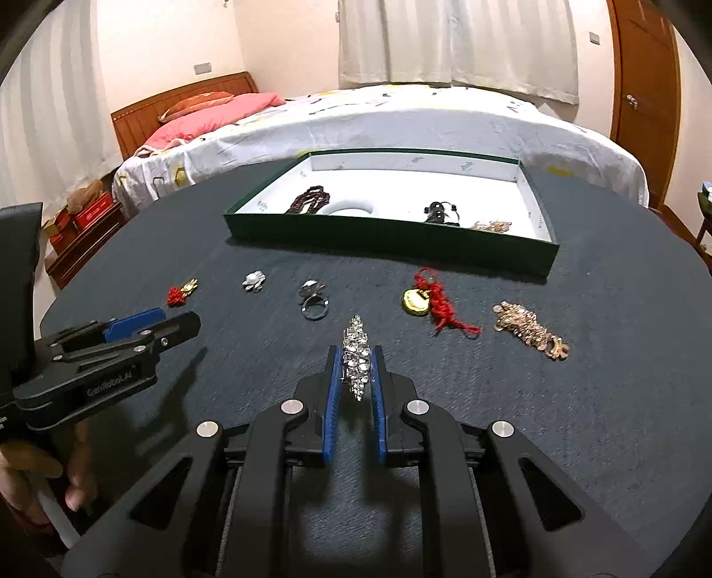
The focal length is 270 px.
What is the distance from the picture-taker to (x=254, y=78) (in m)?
1.72

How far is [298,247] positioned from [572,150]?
0.58 metres

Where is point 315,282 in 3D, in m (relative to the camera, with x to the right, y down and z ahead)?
(-0.030, -0.003, 0.201)

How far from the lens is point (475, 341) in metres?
0.16

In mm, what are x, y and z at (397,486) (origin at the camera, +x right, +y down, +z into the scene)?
(20, 96, 106)

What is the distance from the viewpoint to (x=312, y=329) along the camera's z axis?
18.7 cm

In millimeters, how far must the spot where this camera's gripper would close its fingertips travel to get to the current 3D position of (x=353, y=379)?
13

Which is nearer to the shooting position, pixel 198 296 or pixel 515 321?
pixel 515 321

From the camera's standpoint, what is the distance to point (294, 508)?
0.10 metres

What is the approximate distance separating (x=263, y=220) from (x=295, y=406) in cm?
21.9

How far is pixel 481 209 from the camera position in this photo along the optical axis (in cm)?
27.4

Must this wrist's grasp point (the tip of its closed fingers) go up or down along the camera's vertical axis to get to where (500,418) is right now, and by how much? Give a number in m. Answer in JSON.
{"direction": "down", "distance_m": 0.035}

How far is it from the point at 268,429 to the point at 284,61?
95.98 inches

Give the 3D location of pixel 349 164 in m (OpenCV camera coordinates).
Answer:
(-0.011, -0.191, 0.400)

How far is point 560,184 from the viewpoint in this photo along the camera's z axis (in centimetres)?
35.0

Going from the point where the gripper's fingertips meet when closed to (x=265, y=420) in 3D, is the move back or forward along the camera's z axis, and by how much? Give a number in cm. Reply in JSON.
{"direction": "back", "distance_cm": 5.9}

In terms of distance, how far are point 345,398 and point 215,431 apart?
9.3 cm

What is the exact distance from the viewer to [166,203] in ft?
1.67

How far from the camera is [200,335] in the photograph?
194 mm

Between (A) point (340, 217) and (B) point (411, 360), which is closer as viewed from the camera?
(B) point (411, 360)

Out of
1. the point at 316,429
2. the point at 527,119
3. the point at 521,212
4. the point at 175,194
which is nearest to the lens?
the point at 316,429

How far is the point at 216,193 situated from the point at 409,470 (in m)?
0.54

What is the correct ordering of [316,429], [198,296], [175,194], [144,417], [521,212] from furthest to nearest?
1. [175,194]
2. [521,212]
3. [198,296]
4. [144,417]
5. [316,429]

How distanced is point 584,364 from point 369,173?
360mm

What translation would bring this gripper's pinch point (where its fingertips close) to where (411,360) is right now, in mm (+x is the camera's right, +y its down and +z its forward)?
(32, 8, 30)

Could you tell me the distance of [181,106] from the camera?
3.369 feet
